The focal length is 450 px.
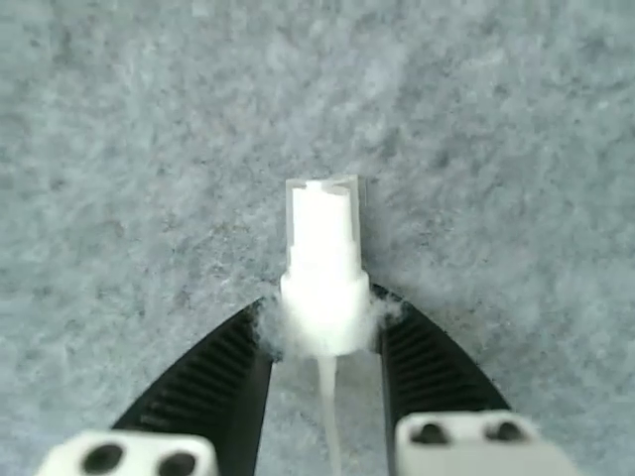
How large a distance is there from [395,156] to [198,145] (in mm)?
48

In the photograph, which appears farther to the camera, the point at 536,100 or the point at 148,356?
the point at 148,356

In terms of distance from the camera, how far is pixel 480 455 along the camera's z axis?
69 millimetres

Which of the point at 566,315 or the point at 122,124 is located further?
the point at 566,315

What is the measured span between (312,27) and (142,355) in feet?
0.354

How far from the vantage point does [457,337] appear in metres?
0.139

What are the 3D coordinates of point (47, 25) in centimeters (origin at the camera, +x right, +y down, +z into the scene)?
(-5.9, -4.6, 9.7)

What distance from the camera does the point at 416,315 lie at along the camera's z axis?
11.2 centimetres

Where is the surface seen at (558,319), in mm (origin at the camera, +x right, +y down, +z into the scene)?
(72, 25, 135)

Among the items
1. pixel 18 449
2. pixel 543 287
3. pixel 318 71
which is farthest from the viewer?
pixel 18 449

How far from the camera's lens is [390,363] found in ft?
0.324

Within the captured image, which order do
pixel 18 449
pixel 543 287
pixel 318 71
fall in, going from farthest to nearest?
pixel 18 449
pixel 543 287
pixel 318 71

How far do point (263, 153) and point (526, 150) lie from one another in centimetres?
6.5

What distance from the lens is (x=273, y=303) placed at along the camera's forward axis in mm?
114

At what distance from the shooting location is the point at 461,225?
120 millimetres

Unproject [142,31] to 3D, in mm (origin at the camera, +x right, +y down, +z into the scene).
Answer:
(-38, -44, 98)

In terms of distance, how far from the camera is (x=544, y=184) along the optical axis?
0.377 ft

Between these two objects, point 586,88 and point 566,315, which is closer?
point 586,88

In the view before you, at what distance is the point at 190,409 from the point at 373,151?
0.070 meters

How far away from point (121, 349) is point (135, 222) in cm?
4.6

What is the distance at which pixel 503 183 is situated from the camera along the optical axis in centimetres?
11.5

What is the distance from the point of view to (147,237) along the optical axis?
4.78 inches

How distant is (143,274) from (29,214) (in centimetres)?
3.2
